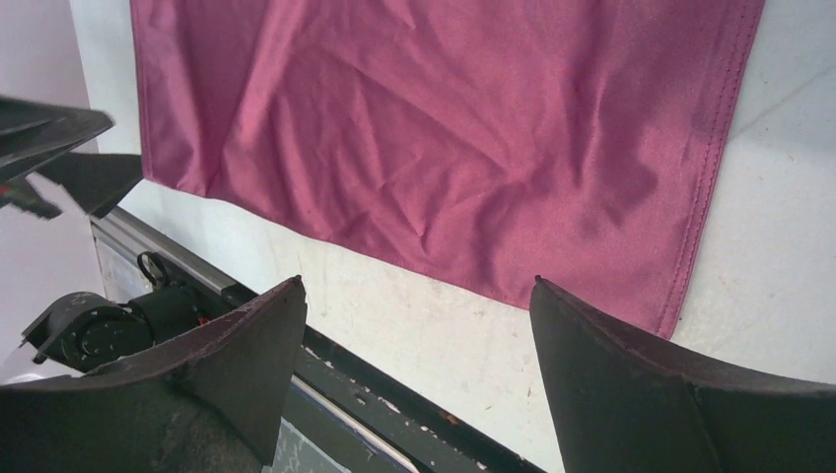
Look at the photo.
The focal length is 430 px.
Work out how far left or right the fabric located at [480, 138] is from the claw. right by 3.7 centimeters
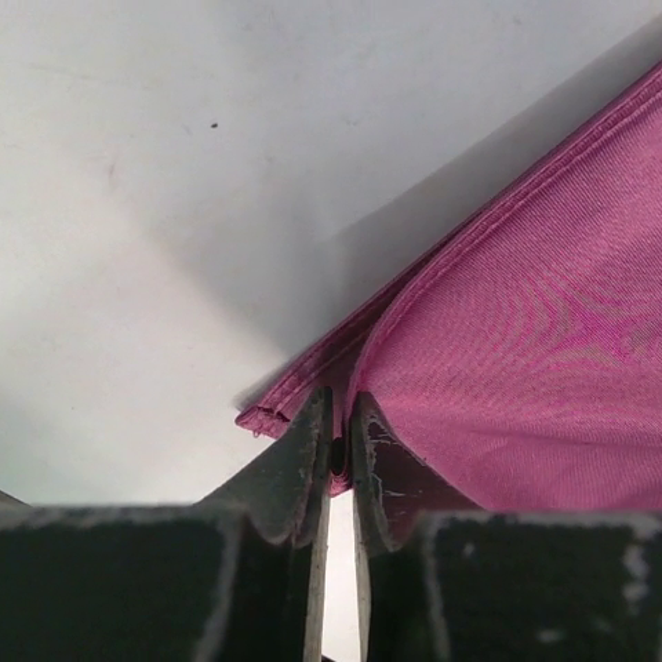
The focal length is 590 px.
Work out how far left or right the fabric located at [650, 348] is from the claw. right by 8.3 centimeters
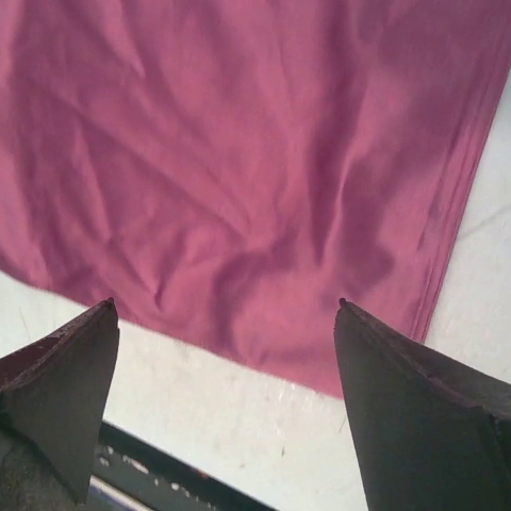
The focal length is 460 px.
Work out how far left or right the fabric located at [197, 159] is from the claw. left by 1.6 centimeters
